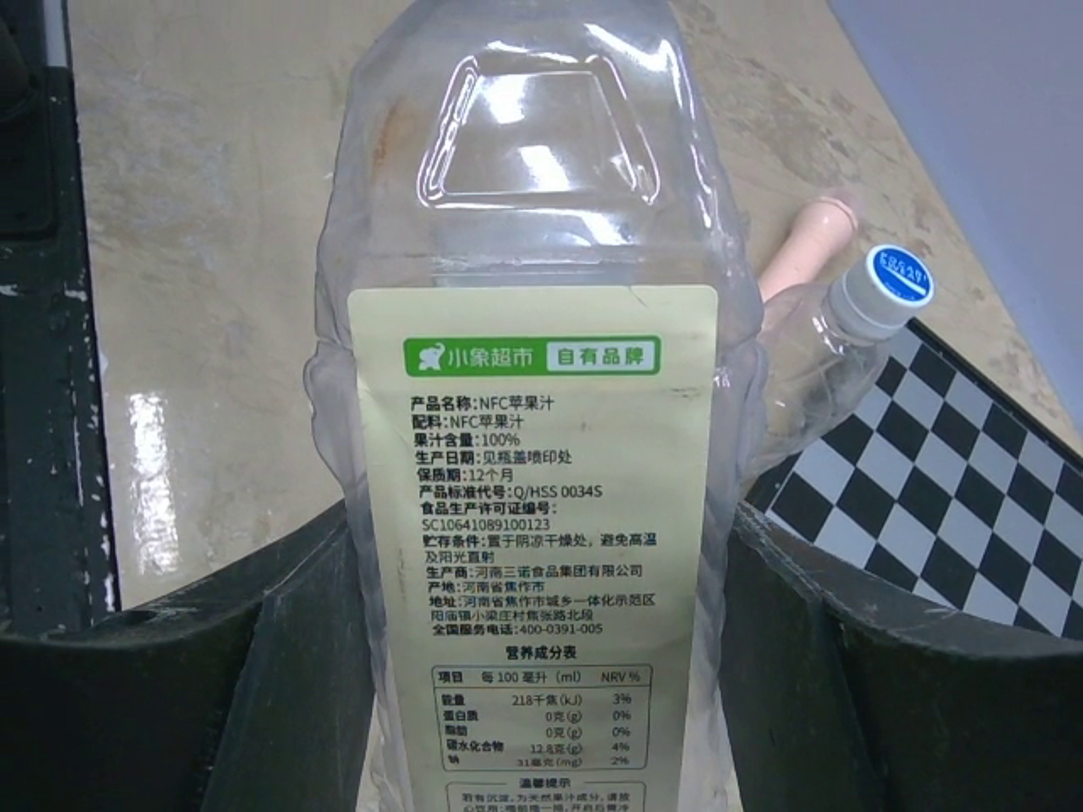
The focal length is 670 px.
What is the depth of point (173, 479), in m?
0.345
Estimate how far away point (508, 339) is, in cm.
9.2
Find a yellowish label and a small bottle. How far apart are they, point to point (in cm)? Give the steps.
Yellowish label: at (535, 418), depth: about 9.6 cm
Small bottle: at (824, 337), depth: about 27.0 cm
Offset in the image plane: about 11.7 cm
Depth offset = 27.0 - 9.6 = 17.4 cm
Straight-line distance = sqrt(offset in the image plane^2 + depth offset^2) = sqrt(11.7^2 + 17.4^2) = 21.0 cm
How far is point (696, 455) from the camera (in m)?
0.099
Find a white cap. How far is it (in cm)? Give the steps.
Location: (889, 286)
Edges: (842, 327), (920, 259)
Size in pixels = sqrt((920 - 842)^2 + (327 - 259)^2) = 103 px
Physical size: about 3.8 cm
Depth = focal length * physical size / size in pixels = 670 * 3.8 / 103 = 24.7 cm
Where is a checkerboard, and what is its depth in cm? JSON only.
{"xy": [941, 491], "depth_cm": 46.2}
